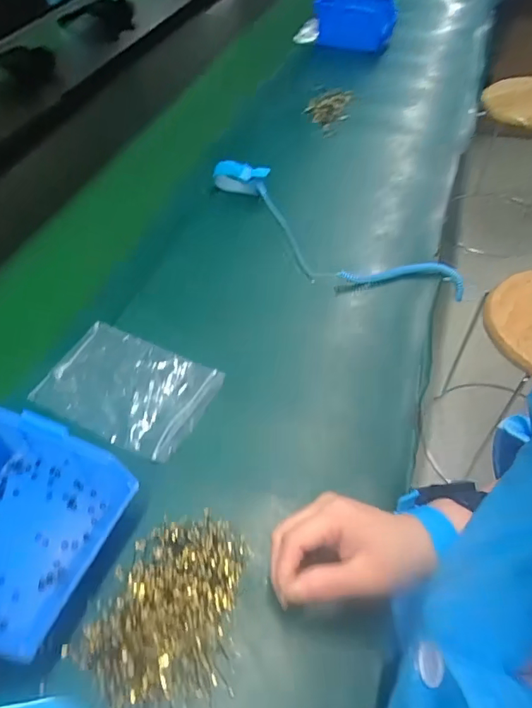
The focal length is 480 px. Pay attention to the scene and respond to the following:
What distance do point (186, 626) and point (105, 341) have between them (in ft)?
0.87

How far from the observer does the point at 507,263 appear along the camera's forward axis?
1.76 m

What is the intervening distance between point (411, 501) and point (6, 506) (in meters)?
0.31

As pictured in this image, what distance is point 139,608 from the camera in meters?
0.32

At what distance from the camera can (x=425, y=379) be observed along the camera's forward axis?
452 mm

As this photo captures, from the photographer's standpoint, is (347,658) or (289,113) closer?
(347,658)

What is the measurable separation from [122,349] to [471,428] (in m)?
1.02

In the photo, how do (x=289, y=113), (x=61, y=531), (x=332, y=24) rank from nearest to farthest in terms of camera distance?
(x=61, y=531), (x=289, y=113), (x=332, y=24)

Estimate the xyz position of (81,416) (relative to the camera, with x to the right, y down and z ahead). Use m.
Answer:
(-0.162, 0.054, 0.423)

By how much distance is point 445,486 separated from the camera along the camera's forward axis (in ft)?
1.25

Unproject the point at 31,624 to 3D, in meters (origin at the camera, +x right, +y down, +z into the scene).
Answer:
(-0.154, 0.177, 0.317)

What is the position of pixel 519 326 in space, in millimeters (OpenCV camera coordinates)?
(445, -48, 850)

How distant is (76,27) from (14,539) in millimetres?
1074

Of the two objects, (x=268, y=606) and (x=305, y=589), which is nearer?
(x=305, y=589)

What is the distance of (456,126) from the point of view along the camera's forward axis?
0.87 meters

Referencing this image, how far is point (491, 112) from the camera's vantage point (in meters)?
1.37

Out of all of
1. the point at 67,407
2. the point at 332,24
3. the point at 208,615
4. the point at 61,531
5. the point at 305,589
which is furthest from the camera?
the point at 332,24

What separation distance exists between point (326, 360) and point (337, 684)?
31.1 cm

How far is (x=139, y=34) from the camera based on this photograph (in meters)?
1.04

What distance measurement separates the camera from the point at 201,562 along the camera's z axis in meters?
0.35

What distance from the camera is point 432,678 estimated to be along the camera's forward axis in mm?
234

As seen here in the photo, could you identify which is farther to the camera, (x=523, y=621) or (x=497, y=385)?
(x=497, y=385)

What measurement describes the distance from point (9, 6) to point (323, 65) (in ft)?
2.36
